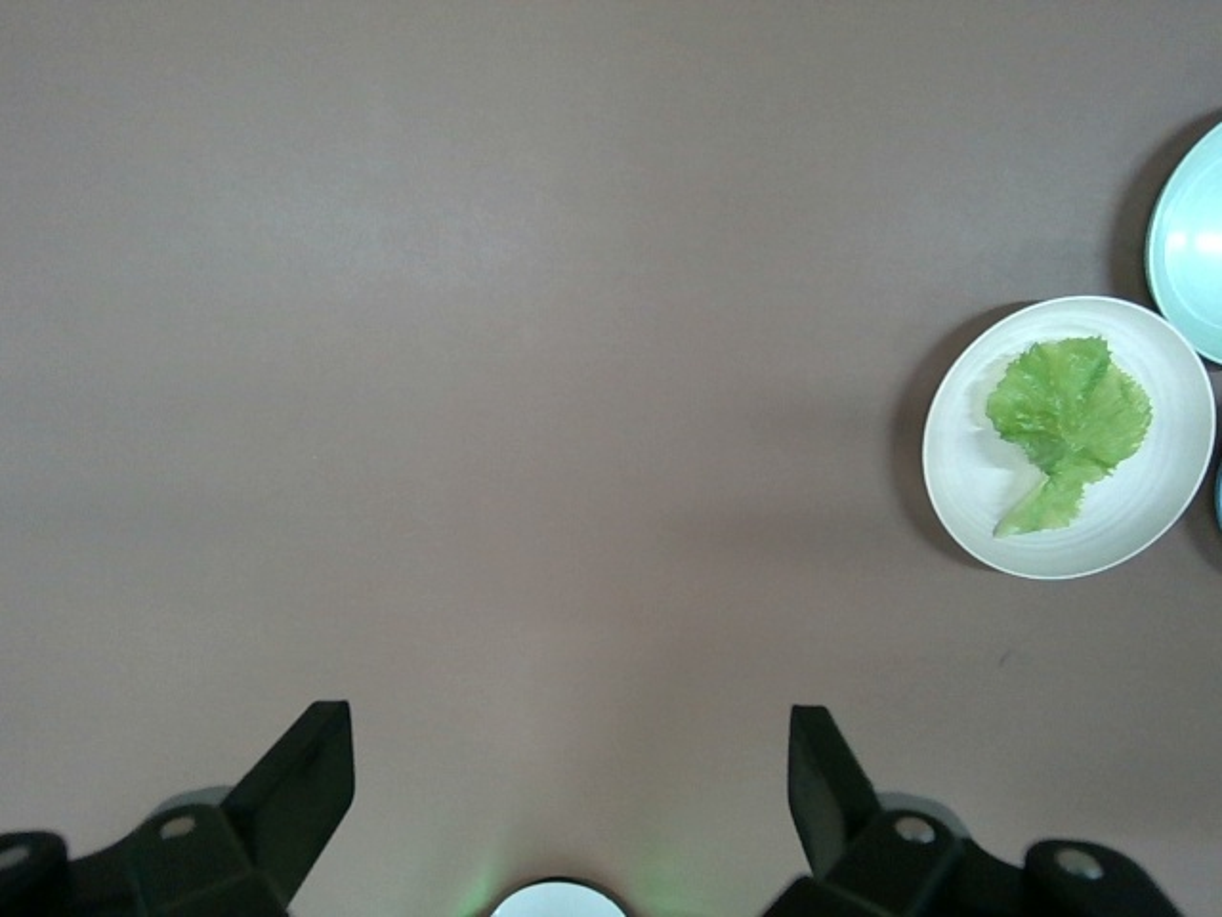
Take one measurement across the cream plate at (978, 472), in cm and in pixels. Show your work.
Physical size ≈ 22.2 cm
Opposite edges: (1068, 298), (1068, 577)
Apparent size = 577 − 298 = 279 px
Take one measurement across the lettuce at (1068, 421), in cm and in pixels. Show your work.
Physical size ≈ 14.2 cm
Opposite edges: (1062, 341), (1076, 516)
Apparent size = √((1076 − 1062)² + (516 − 341)²) = 176 px
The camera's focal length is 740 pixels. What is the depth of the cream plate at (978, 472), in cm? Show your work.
Depth = focal length × physical size / apparent size = 740 × 22.2 / 279 = 58.9 cm
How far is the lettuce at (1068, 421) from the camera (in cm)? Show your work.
Depth = focal length × physical size / apparent size = 740 × 14.2 / 176 = 59.7 cm
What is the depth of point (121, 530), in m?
0.641
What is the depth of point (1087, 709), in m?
0.657
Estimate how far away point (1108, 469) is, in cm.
58.8
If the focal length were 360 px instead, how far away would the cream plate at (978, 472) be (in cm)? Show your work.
Depth = focal length × physical size / apparent size = 360 × 22.2 / 279 = 28.6 cm
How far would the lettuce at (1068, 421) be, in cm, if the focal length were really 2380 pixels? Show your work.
Depth = focal length × physical size / apparent size = 2380 × 14.2 / 176 = 192.0 cm
